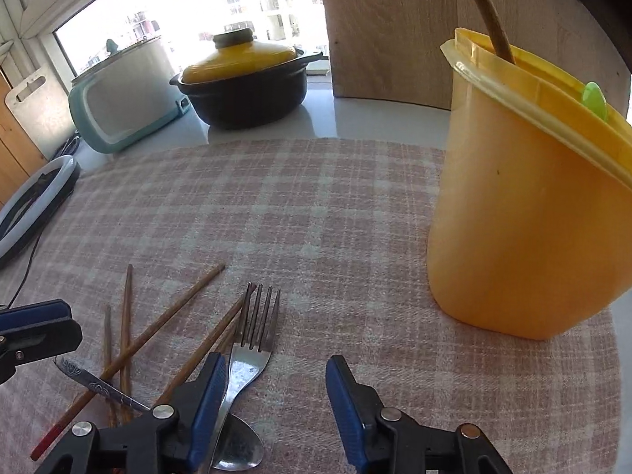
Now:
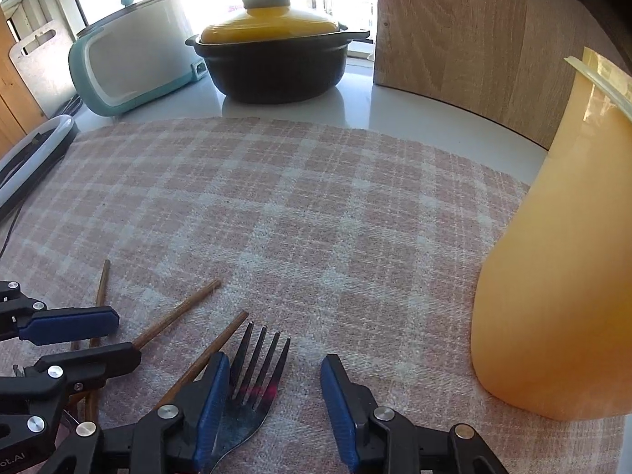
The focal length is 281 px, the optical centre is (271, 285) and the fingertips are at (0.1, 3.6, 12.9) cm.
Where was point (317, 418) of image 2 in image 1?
[310, 352]
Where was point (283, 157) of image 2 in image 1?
[263, 169]
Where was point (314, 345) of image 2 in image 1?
[301, 298]
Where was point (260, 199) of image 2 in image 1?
[247, 203]
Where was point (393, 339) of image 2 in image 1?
[362, 286]
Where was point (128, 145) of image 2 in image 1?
[133, 175]
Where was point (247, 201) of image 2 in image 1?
[238, 206]
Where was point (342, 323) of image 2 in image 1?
[320, 280]
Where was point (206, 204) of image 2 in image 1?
[206, 212]
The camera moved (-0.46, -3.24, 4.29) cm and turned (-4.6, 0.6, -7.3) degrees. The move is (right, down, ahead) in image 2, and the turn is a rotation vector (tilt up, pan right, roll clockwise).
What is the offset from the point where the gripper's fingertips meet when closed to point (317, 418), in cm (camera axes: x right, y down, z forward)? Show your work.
Match in image 1: (310, 352)
Lens distortion: too large to triangulate
Depth ≈ 11.6 cm
Right of the camera ≈ 2.1 cm
Down from the camera ≈ 6.0 cm
From the fingertips = (right, down, depth) - fingertips = (2.1, 6.0, 11.6) - (0.1, 3.6, 12.9) = (2.0, 2.4, -1.3) cm
Between the fingers? no
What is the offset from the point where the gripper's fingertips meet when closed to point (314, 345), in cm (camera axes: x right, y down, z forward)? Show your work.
Match in image 1: (301, 298)
Lens distortion: small
Without the rotation = (301, 298) rotated by (4.6, -0.6, 7.3) degrees = (298, 279)
Shift in y = 279 - 345 = -66 px
Pixels from centre = 279 - 285 = -6 px
Depth = (focal length · move down - pixels from centre · move ahead) / shift = (281 · (-3.24) - (-6) · 4.29) / (-66) = (-910.44 - (-25.74)) / (-66) = -884.7 / (-66) = 13.4 cm
Right of the camera = (x - centre x) · depth / focal length = (314 - 271) · 13.4 / 281 = 2.1 cm
Down from the camera = (y - centre y) · depth / focal length = (345 - 285) · 13.4 / 281 = 2.9 cm
From the fingertips = (right, down, depth) - fingertips = (2.1, 2.9, 13.4) - (0.1, 3.6, 12.9) = (2.0, -0.7, 0.5) cm
Between the fingers? maybe
